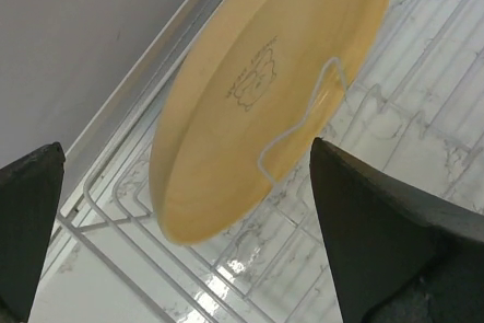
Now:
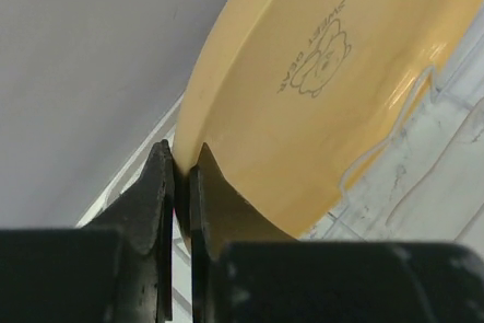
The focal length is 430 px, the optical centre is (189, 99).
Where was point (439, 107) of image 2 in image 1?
[356, 98]
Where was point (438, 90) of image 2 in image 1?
[354, 83]
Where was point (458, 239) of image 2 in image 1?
hidden
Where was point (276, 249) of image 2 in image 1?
on the gripper
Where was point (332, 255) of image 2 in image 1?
on the gripper
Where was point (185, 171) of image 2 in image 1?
on the gripper
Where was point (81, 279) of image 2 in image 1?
on the gripper
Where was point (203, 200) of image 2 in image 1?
on the gripper
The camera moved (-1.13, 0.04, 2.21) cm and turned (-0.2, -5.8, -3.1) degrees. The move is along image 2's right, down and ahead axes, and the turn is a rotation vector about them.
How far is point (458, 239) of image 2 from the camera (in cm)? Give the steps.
Same point in image 1: hidden, so can't triangulate
Estimated depth ≈ 27.1 cm
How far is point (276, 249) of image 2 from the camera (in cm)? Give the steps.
Same point in image 1: it moves with the camera, so can't triangulate
Estimated depth ≈ 3.3 cm
